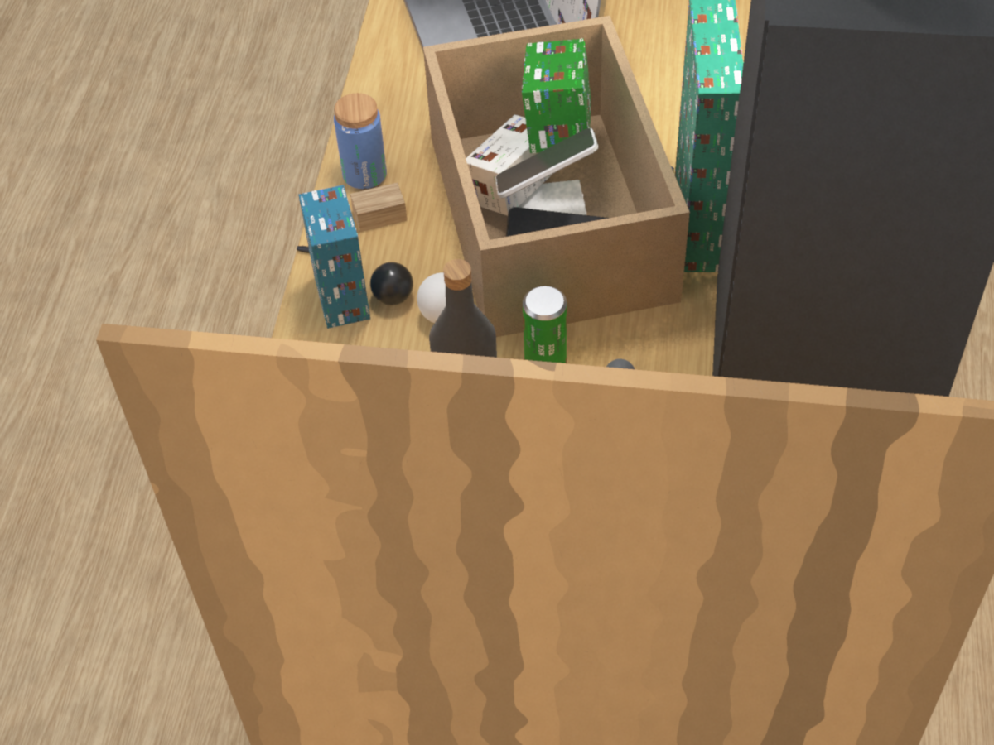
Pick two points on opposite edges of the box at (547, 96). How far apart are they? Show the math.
Real size ≈ 8.6 cm
Endpoints: (523, 99), (590, 92)
Size in the image = √((590 − 523)² + (99 − 92)²) = 67 px
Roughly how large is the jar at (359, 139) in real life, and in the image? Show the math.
Real size ≈ 13.6 cm
Endpoints: (353, 94), (366, 188)
Size in the image = √((366 − 353)² + (188 − 94)²) = 95 px
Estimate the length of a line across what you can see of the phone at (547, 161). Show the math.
Real size ≈ 14.0 cm
Endpoints: (497, 187), (595, 137)
Size in the image = √((595 − 497)² + (187 − 137)²) = 110 px
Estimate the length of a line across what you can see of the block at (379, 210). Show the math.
Real size ≈ 5.3 cm
Endpoints: (374, 188), (383, 225)
Size in the image = √((383 − 374)² + (225 − 188)²) = 38 px
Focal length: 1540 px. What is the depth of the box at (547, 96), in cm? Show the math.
Distance = focal length × real size / size in the image = 1540 × 8.6 / 67 = 197.7 cm
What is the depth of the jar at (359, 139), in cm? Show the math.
Distance = focal length × real size / size in the image = 1540 × 13.6 / 95 = 220.5 cm
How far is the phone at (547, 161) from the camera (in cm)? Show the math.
Distance = focal length × real size / size in the image = 1540 × 14.0 / 110 = 196.0 cm
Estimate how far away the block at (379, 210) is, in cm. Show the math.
Distance = focal length × real size / size in the image = 1540 × 5.3 / 38 = 214.8 cm
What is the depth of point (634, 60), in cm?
229.8
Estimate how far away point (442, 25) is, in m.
2.34
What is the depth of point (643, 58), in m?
2.30
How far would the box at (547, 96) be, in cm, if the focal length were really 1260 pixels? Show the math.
Distance = focal length × real size / size in the image = 1260 × 8.6 / 67 = 161.7 cm
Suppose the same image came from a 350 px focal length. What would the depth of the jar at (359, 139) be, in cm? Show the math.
Distance = focal length × real size / size in the image = 350 × 13.6 / 95 = 50.1 cm
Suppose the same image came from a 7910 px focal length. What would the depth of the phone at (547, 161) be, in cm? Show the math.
Distance = focal length × real size / size in the image = 7910 × 14.0 / 110 = 1006.7 cm
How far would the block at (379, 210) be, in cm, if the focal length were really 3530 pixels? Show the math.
Distance = focal length × real size / size in the image = 3530 × 5.3 / 38 = 492.3 cm
